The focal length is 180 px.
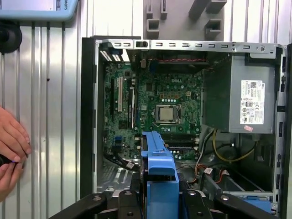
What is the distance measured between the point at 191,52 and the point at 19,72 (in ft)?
1.480

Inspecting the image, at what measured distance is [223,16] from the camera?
0.465 m

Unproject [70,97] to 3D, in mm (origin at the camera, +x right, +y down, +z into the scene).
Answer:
(-198, -38, 481)

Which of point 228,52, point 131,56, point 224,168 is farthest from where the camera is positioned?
point 224,168

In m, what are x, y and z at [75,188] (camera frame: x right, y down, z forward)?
(-0.189, 0.208, 0.486)

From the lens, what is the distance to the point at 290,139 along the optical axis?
303 millimetres

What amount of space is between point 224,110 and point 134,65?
241 mm

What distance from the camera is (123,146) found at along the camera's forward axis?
17.92 inches

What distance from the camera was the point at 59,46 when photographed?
475mm

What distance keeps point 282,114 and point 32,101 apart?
569 mm

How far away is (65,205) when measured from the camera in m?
0.487

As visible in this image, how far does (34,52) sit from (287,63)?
569 mm

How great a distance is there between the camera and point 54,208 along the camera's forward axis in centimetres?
48.8

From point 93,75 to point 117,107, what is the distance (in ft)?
0.524

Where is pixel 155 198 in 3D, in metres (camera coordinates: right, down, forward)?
(0.007, 0.056, 0.118)

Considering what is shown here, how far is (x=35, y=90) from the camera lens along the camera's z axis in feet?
1.568

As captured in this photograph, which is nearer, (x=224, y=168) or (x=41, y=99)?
(x=224, y=168)

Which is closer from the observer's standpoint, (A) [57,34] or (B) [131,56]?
(B) [131,56]

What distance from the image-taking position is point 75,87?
481 millimetres

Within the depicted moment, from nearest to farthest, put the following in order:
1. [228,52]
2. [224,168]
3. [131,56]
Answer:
[228,52] < [131,56] < [224,168]

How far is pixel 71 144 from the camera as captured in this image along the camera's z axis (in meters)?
0.484

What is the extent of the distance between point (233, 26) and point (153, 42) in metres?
0.297

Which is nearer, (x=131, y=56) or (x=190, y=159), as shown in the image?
(x=131, y=56)
